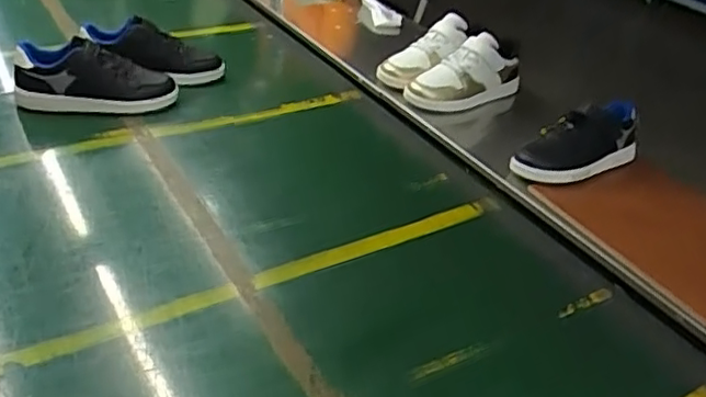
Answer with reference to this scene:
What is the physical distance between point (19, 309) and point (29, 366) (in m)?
0.08

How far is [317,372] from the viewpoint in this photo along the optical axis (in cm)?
63.7

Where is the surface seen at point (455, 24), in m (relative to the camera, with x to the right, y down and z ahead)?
(0.177, -0.300, 1.138)

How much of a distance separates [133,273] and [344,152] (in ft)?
1.13

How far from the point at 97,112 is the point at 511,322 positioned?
2.270 feet

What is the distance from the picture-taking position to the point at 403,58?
1159 mm

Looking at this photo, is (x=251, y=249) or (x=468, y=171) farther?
(x=468, y=171)

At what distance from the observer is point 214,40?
1384 millimetres

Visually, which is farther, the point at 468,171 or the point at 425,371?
the point at 468,171

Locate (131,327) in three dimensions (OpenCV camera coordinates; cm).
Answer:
(-22.1, 12.8, 65.5)

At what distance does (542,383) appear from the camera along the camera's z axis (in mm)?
653

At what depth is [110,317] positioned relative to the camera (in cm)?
66.4

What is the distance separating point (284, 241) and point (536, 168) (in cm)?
36.9

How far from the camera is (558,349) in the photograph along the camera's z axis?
0.70 meters

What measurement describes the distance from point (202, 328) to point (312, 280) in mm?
142

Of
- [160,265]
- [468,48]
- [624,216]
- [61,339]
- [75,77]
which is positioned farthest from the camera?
[468,48]

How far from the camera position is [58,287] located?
69.4 centimetres

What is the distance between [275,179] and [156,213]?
0.16 metres

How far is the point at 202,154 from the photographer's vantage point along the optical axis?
95.1 centimetres

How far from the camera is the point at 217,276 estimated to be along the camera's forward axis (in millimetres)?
729

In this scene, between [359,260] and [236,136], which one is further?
[236,136]

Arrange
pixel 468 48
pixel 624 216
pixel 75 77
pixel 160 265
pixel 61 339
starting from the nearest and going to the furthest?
pixel 61 339 → pixel 160 265 → pixel 624 216 → pixel 75 77 → pixel 468 48

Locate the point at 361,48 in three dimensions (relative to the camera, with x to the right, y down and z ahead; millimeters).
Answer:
(20, -369, 1623)
